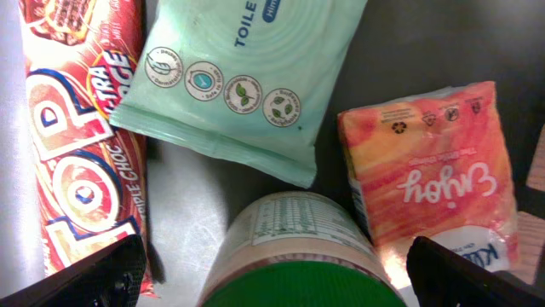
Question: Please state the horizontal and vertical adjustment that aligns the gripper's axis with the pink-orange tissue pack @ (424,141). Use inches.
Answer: The gripper should go 2.1 inches right and 1.3 inches up.

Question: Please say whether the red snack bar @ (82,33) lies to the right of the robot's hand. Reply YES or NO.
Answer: NO

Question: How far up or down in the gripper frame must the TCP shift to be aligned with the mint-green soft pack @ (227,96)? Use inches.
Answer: Jog 1.8 inches up.

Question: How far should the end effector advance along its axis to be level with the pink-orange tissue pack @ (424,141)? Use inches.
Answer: 0.7 inches forward.

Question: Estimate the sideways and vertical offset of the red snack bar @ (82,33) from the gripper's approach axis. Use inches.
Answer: The sideways and vertical offset from the gripper's axis to the red snack bar @ (82,33) is 2.9 inches left and 2.7 inches up.

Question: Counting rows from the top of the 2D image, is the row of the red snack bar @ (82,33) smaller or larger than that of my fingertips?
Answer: The row number is smaller for the red snack bar @ (82,33).

